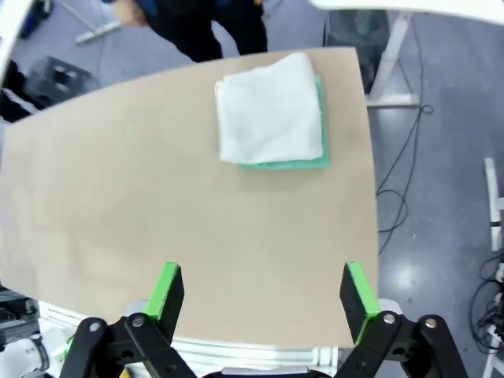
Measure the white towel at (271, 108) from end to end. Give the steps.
Real size ≈ 18.2 cm
Edges: (217, 112), (318, 105)
Apparent size = √((318 − 217)² + (112 − 105)²) = 101 px
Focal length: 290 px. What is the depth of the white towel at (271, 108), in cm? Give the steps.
Distance = focal length × real size / apparent size = 290 × 18.2 / 101 = 52.3 cm
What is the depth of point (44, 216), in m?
0.663
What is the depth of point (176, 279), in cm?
13.3
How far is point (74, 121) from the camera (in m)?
0.664
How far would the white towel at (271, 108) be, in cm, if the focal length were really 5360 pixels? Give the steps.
Distance = focal length × real size / apparent size = 5360 × 18.2 / 101 = 965.9 cm
